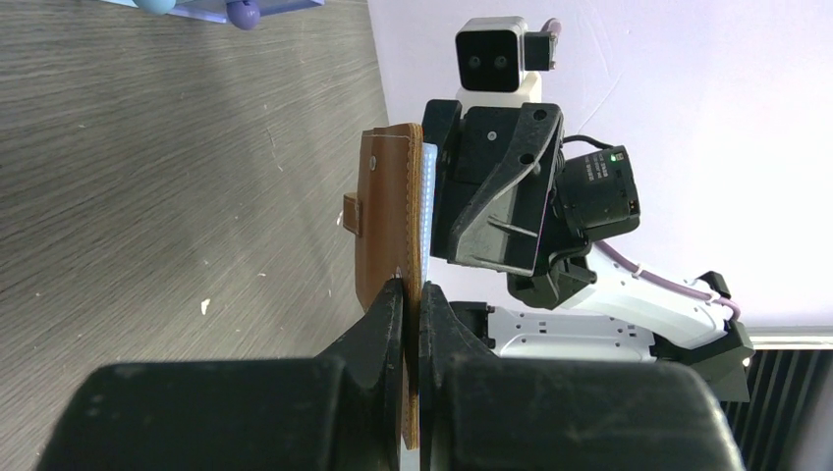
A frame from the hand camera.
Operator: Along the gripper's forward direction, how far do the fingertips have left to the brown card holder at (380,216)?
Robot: about 0.020m
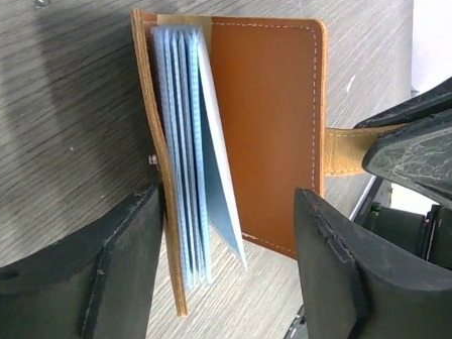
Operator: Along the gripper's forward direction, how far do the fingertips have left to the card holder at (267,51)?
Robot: about 0.055m
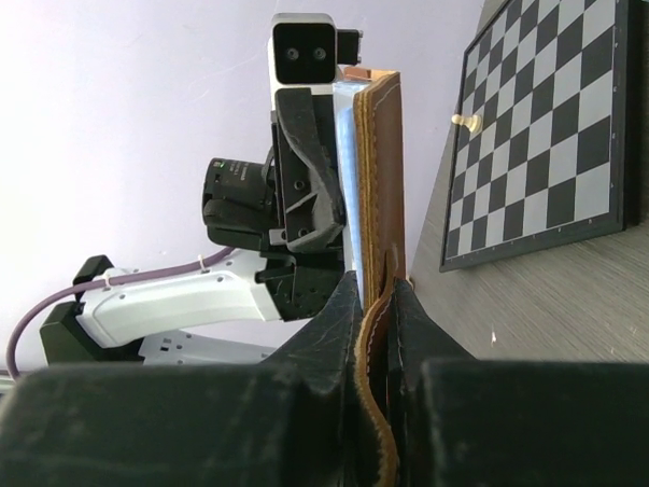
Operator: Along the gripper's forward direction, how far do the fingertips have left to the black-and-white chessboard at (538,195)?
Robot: about 0.191m
